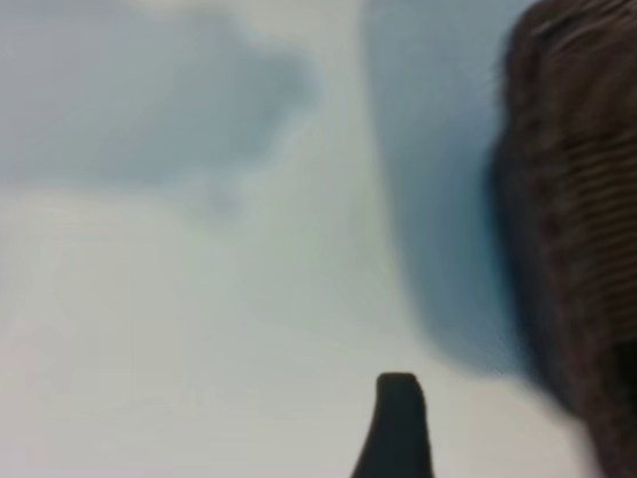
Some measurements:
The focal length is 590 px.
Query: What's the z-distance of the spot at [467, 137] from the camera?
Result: 32.7 cm
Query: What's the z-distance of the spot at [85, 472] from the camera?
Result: 26.8 cm
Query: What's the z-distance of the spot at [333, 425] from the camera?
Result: 29.2 cm
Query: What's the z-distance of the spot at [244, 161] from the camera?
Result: 29.2 cm
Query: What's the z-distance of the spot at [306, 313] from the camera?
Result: 29.5 cm
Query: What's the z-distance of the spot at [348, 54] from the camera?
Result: 31.1 cm
